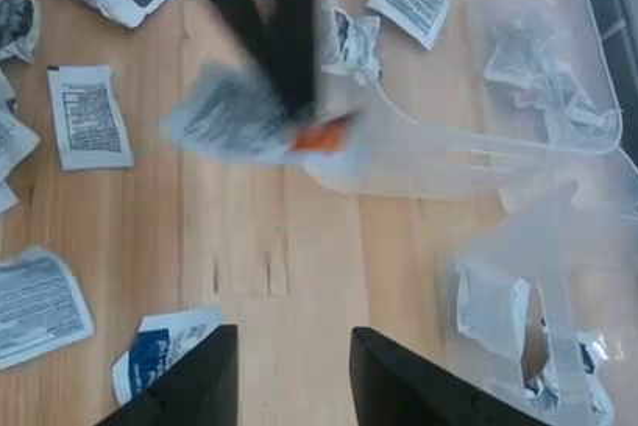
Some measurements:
> In photo terms, if a rope tied to the white printed packet at pixel 19,314 is pulled leftwards, does the white printed packet at pixel 19,314 move away from the centre or toward the centre?
away from the centre
> Of the right or left border of the picture, which does the white printed packet at pixel 19,314 sit nearer to?
left
